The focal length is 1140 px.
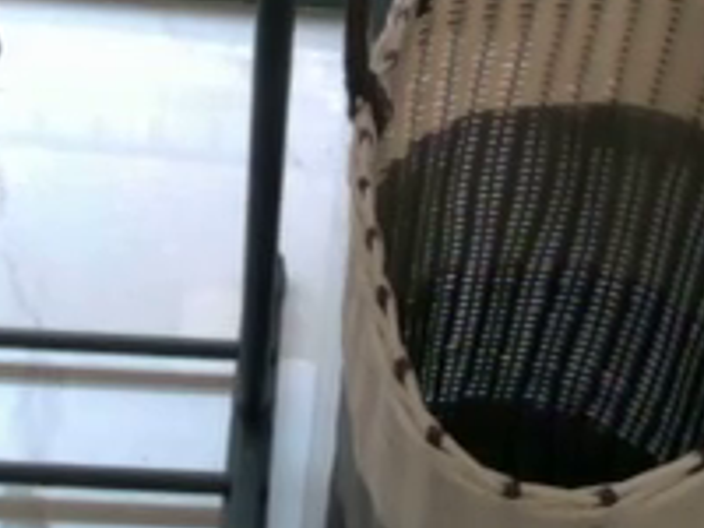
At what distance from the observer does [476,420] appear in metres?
1.130

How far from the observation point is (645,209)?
1.043m

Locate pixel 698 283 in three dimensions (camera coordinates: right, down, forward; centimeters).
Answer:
(31.2, 1.5, 104.4)

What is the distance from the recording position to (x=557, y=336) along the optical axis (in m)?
1.102

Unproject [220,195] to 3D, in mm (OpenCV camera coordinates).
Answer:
(-153, -81, 1311)

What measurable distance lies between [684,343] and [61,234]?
64.3 centimetres

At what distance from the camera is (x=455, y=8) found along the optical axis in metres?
0.885

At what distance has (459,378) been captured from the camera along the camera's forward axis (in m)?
1.128

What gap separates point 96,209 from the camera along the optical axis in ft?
4.104

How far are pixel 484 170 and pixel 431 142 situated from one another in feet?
0.230

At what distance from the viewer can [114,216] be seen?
1250mm

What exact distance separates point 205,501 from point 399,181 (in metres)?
0.346

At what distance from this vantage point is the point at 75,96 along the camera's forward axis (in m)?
1.389

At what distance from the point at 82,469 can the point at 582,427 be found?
47.6 cm

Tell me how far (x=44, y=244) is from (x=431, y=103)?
0.483 meters

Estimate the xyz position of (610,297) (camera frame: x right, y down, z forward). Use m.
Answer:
(0.240, 0.029, 1.077)

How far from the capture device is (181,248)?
1.240 m
